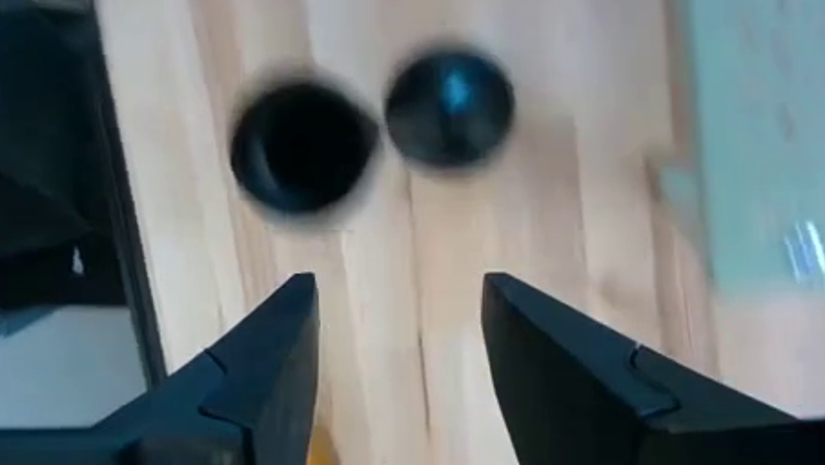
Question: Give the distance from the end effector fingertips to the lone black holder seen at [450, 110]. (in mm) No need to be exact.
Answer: 202 mm in a straight line.

